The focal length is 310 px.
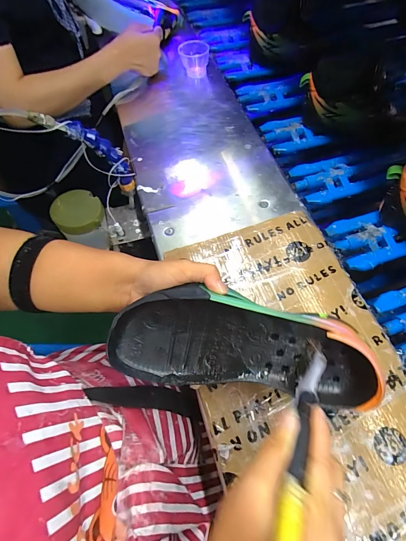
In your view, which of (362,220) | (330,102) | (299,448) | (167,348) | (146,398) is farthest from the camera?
(330,102)

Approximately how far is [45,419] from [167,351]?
11.6 centimetres

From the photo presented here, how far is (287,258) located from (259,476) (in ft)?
0.936

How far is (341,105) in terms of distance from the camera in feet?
1.772

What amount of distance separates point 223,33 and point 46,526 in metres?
0.991

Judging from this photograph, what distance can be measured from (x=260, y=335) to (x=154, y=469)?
173 mm

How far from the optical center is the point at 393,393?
322 mm

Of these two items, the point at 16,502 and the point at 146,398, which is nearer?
the point at 16,502

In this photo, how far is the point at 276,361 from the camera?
0.293 m

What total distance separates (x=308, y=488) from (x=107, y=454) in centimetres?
17.1

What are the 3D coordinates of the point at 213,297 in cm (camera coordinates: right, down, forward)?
(1.2, 2.4, 28.2)

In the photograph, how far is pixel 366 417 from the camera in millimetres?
313

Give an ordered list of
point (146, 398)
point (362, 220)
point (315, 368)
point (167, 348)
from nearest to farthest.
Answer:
point (315, 368), point (167, 348), point (146, 398), point (362, 220)

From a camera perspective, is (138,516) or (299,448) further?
(138,516)

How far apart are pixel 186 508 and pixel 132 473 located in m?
0.084

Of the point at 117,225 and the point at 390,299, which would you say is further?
the point at 117,225

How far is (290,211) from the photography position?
0.461 m

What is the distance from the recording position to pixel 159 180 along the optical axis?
0.513 meters

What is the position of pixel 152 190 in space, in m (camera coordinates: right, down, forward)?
(-0.077, -0.130, 0.504)

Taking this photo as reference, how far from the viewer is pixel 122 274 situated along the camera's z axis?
0.313 meters

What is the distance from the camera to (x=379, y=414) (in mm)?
313

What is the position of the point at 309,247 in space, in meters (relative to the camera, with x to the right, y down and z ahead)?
(0.156, -0.034, 0.425)

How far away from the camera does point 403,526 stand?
270mm
